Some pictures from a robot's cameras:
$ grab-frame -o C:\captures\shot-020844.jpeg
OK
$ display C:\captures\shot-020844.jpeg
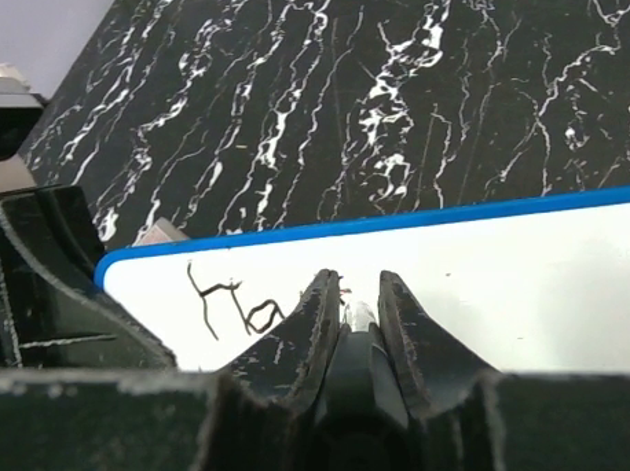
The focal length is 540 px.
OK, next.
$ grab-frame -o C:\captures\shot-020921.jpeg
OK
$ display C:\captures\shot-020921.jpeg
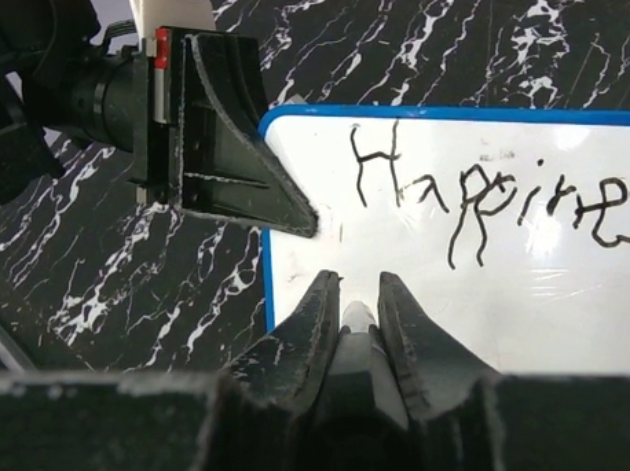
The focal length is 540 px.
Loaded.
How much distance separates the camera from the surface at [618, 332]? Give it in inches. 8.7 inches
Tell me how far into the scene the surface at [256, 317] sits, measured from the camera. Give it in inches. 17.1 inches
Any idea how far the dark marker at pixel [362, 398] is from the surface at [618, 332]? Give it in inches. 7.6 inches
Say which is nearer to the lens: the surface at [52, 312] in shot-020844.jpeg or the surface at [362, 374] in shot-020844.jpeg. The surface at [362, 374] in shot-020844.jpeg
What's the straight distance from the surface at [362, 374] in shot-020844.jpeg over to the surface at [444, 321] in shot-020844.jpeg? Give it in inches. 5.9 inches
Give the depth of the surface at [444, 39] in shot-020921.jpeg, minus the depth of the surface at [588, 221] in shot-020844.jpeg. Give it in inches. 11.3 inches
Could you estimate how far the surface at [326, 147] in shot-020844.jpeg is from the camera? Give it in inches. 18.7 inches
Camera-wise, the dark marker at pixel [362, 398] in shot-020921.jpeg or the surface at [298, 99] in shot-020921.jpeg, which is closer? The dark marker at pixel [362, 398] in shot-020921.jpeg
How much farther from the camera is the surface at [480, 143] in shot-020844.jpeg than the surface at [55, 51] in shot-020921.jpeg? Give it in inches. 3.6 inches
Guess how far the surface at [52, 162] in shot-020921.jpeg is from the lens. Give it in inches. 13.5 inches
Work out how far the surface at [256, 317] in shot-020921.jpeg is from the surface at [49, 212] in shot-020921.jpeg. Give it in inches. 13.0 inches
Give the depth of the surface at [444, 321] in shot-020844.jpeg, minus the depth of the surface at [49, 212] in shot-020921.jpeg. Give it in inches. -16.0 inches
